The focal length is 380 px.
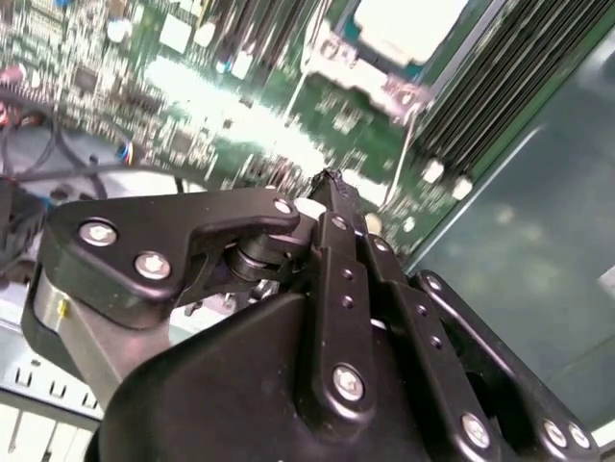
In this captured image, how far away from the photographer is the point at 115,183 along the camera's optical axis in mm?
253

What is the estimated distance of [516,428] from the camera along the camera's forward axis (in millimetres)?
87

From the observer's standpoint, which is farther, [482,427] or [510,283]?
[510,283]

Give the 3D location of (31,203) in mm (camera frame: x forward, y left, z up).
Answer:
(189, 138, 12)

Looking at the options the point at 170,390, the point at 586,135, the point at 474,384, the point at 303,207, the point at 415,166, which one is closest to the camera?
the point at 170,390

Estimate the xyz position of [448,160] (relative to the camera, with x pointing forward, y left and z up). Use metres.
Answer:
(0.216, -0.081, 0.038)

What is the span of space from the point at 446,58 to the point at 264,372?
0.607 feet

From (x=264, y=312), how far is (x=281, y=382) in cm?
1.7

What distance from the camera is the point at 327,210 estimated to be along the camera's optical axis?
144 millimetres

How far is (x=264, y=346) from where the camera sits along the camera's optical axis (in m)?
0.073

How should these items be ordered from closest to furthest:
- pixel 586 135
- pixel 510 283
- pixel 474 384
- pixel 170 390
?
pixel 170 390
pixel 474 384
pixel 586 135
pixel 510 283

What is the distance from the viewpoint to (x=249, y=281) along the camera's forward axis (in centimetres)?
11.5

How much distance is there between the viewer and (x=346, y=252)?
11.2 centimetres

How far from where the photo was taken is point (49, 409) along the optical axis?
0.736 feet

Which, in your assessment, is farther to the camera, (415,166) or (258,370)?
(415,166)

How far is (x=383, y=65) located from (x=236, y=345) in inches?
6.65

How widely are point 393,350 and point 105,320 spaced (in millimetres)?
63

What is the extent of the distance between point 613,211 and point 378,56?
0.146m

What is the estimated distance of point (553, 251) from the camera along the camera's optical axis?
0.760 feet

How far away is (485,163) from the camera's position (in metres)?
0.220

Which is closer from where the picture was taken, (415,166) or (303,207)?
(303,207)

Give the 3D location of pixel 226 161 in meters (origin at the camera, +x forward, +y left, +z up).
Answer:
(0.228, 0.048, 0.040)

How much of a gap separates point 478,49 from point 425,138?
0.050m
